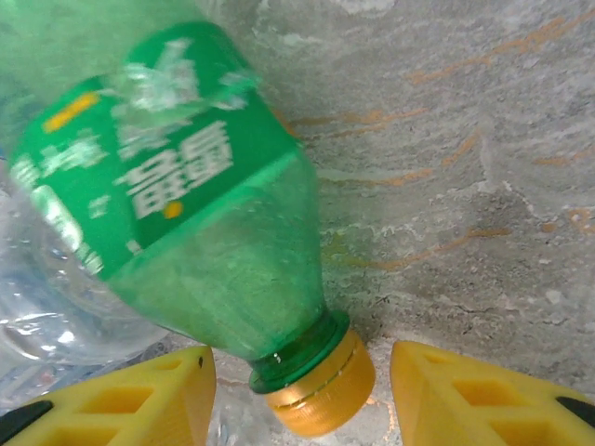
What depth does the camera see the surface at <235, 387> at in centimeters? 13.6 cm.
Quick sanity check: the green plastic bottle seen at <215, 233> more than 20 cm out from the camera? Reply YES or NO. NO.
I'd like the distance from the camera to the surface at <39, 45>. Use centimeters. 7.6 cm.
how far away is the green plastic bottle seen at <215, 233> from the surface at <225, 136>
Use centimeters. 2.0 cm.
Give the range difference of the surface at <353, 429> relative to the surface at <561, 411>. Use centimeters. 5.6 cm.
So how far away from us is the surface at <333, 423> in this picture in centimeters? 9.1 cm.
